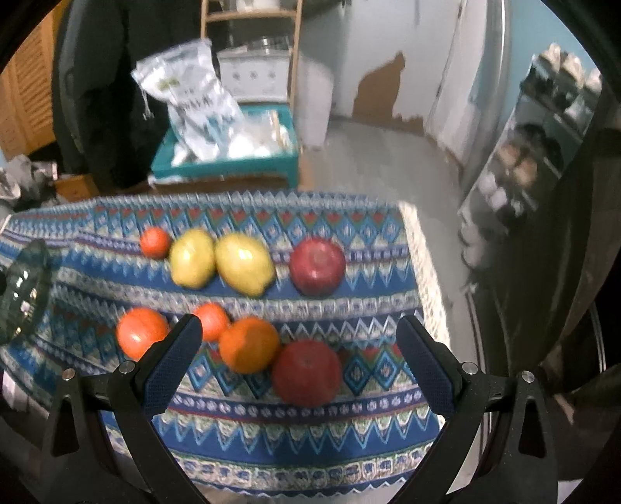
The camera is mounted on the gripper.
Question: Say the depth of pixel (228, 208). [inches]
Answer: 14.0 inches or so.

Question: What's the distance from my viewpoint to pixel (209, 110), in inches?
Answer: That's 20.2 inches.

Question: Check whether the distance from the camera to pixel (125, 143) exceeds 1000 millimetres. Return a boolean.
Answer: false

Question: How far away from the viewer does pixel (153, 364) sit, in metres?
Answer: Roughly 0.067 metres from the viewpoint.

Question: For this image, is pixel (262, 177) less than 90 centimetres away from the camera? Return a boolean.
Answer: true

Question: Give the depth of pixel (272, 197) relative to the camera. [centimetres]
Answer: About 36.8 centimetres from the camera.

